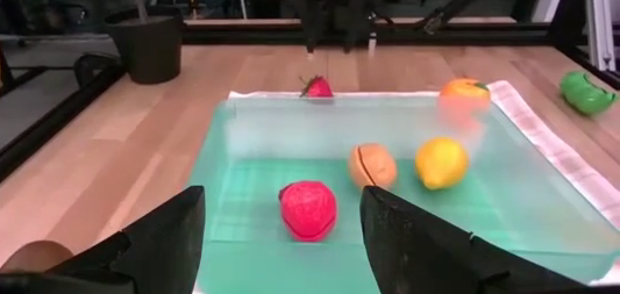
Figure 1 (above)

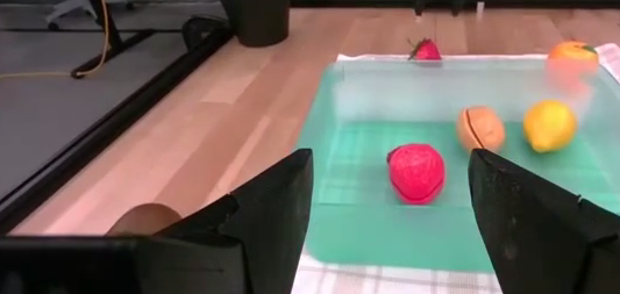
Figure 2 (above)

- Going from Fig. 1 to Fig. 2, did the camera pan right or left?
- left
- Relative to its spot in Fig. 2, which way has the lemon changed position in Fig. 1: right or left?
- left
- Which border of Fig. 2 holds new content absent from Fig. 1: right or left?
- left
